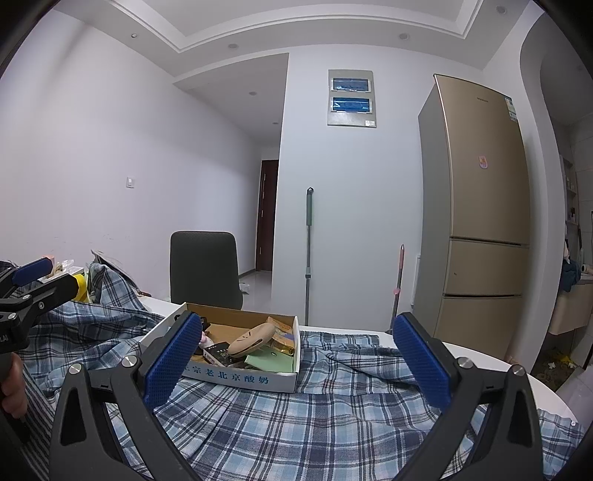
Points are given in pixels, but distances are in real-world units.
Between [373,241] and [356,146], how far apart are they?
62.3 cm

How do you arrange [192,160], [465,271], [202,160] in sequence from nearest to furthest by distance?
[465,271]
[192,160]
[202,160]

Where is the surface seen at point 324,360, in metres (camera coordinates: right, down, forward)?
(0.048, 0.193, 0.352)

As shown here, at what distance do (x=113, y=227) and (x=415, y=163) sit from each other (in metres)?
2.28

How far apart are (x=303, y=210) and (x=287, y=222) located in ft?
0.43

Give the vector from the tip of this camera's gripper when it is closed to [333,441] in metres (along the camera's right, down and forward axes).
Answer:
(0.040, 0.176, 0.050)

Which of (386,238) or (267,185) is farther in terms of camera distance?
(267,185)

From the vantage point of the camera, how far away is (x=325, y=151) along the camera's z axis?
1384 mm

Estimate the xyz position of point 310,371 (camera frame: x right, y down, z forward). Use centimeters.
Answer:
(2.4, 19.8, 32.4)

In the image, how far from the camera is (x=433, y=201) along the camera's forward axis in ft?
3.41

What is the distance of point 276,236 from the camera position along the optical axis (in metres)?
1.50

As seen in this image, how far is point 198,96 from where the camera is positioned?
6.784 feet

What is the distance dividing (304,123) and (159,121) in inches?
56.98

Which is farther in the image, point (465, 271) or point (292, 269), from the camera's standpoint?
point (292, 269)

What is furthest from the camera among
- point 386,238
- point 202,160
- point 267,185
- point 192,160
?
point 267,185

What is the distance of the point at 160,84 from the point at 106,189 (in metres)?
1.18

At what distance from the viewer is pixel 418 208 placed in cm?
126.7

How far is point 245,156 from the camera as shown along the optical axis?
358.9 centimetres

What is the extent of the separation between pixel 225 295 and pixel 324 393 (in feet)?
3.32

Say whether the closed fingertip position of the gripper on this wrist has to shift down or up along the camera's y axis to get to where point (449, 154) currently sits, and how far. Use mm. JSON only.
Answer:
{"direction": "up", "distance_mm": 441}

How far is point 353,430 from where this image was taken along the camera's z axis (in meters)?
0.19

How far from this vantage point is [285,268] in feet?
4.91

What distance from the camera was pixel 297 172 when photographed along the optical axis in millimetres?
1439

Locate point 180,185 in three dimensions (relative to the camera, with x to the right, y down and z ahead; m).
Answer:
(-1.249, -0.669, 2.193)

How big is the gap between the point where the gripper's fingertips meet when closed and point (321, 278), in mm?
1337

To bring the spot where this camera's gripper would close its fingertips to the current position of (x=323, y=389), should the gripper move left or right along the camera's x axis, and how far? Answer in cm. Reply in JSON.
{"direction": "right", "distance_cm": 3.9}
